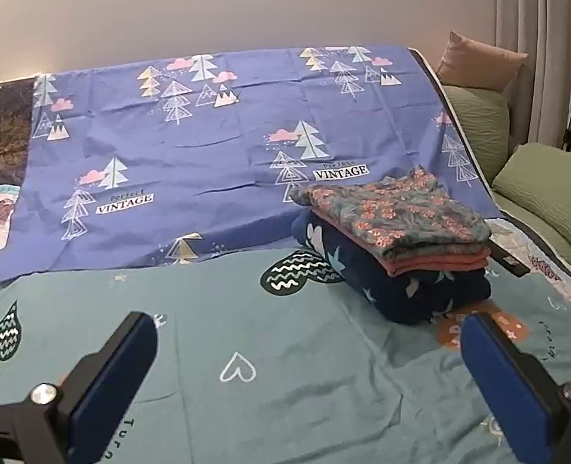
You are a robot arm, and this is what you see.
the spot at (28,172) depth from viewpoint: 97.8 centimetres.
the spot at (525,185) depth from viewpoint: 114.5 centimetres.
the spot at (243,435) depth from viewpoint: 32.1 centimetres.
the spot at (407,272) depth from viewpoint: 45.4 centimetres.
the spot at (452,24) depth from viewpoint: 133.8 centimetres.
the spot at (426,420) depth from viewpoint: 32.5 centimetres.
